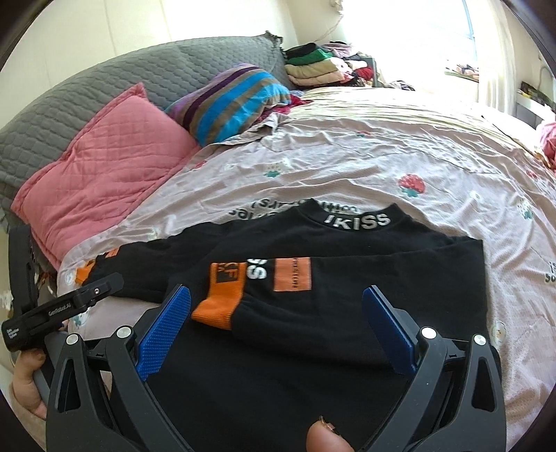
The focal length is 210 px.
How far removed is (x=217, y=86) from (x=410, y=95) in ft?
3.810

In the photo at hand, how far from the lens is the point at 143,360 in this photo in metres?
0.057

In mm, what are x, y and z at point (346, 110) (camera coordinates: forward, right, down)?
(786, 306, -510)

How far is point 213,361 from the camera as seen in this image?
0.176 metres

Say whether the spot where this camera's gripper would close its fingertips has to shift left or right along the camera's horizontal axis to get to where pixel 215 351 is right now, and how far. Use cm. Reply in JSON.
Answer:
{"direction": "left", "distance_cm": 6.3}

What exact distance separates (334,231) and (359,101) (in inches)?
39.36

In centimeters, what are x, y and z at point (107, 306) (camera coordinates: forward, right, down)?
(26.0, -28.8, 13.2)

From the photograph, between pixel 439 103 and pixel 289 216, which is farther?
pixel 439 103

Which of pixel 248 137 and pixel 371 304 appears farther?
pixel 248 137

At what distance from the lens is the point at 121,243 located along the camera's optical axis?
390 mm

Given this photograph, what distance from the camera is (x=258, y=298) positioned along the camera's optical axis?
23.4 cm

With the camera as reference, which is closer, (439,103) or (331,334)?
(331,334)

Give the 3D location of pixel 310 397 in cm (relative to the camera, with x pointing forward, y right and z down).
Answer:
(14.1, 3.0, 14.6)

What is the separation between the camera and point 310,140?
552 millimetres

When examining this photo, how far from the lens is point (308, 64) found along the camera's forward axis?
1.410 m

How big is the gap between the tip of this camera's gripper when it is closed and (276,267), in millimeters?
129

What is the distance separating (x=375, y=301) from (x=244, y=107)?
81.8cm

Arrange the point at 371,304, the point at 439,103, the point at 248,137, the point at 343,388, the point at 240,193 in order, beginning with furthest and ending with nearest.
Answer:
the point at 439,103 → the point at 248,137 → the point at 240,193 → the point at 343,388 → the point at 371,304

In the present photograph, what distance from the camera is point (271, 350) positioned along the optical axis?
178 mm

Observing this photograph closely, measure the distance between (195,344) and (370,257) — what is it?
0.225 metres

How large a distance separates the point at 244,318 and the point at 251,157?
0.433 meters

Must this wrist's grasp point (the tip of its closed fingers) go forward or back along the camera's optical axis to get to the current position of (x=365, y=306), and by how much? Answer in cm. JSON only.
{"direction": "back", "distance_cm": 2.4}

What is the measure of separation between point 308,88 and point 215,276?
1.843m

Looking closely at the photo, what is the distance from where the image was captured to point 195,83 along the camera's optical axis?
0.841 metres

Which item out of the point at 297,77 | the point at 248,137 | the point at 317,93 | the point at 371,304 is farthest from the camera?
the point at 297,77

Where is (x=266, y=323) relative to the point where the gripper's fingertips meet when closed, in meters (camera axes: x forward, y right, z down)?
(0.061, -0.010, 0.054)

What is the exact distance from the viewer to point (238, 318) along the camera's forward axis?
0.646ft
